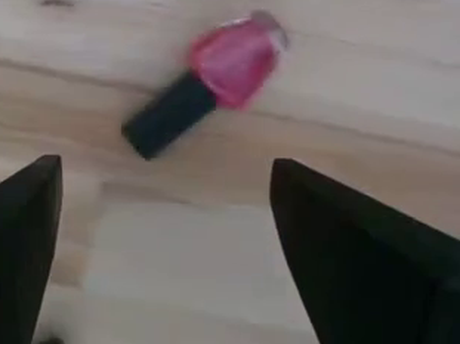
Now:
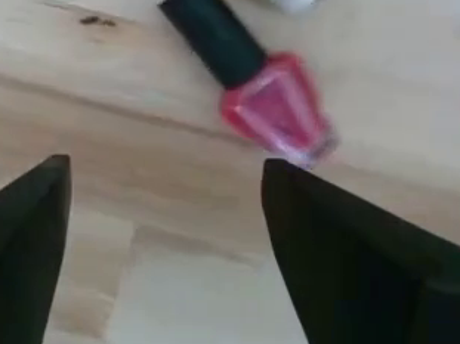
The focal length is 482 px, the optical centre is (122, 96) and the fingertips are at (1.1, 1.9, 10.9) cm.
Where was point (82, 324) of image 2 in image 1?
[59, 275]
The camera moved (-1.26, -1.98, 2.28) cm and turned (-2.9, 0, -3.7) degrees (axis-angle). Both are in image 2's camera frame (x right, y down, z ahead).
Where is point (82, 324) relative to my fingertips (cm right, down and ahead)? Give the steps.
Same point in image 1: (59, 275)
Lens distortion: small
Without the rotation = (59, 275) rotated by (2.9, 0, 3.7) degrees = (50, 243)
Shift in y = 243 − 324 = -81 px
Pixels from centre = 243 − 96 = 147 px
Depth = (focal length × move down − pixels from centre × move ahead) / shift = (482 × (-1.98) − 147 × 2.28) / (-81) = (-954.36 − 335.16) / (-81) = -1289.52 / (-81) = 15.9 cm
Right of the camera = (x − centre x) × depth / focal length = (82 − 122) × 15.9 / 482 = -1.3 cm
Down from the camera = (y − centre y) × depth / focal length = (324 − 96) × 15.9 / 482 = 7.5 cm
Offset = (right, down, depth) − fingertips = (-1.3, 7.5, 15.9) − (1.1, 1.9, 10.9) = (-2.4, 5.6, 5.0) cm
Between the fingers? no
